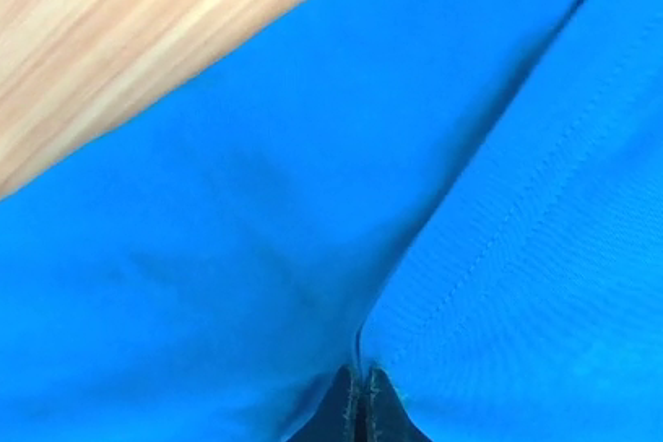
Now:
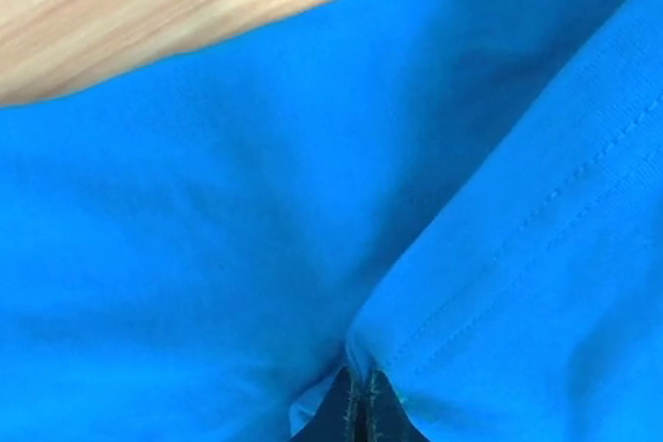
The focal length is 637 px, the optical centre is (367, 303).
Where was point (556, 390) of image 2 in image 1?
[524, 375]
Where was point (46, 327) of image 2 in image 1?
[37, 404]
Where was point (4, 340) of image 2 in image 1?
[4, 423]
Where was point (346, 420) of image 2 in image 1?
on the gripper
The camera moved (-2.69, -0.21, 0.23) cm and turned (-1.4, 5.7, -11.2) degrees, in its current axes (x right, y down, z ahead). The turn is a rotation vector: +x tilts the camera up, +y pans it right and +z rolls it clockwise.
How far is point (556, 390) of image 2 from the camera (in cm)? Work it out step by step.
In image 1: (524, 375)
Lens distortion: small
Without the rotation = (524, 375) rotated by (1.4, -5.7, 11.2) degrees = (443, 381)
Disparity in x = 443 - 556 = -113 px
Pixels from centre = 443 - 367 = 76 px
Depth = (focal length × move right - pixels from centre × move ahead) / disparity = (637 × (-2.69) - 76 × 0.23) / (-113) = (-1713.53 - 17.48) / (-113) = -1731.01 / (-113) = 15.3 cm
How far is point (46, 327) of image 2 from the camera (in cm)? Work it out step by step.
In image 1: (37, 404)
Lens distortion: small
Without the rotation = (37, 404) rotated by (1.4, -5.7, 11.2) degrees = (-60, 318)
Disparity in x = -60 - 46 = -106 px
Pixels from centre = -60 - 367 = -427 px
Depth = (focal length × move right - pixels from centre × move ahead) / disparity = (637 × (-2.69) - (-427) × 0.23) / (-106) = (-1713.53 - (-98.21)) / (-106) = -1615.32 / (-106) = 15.2 cm
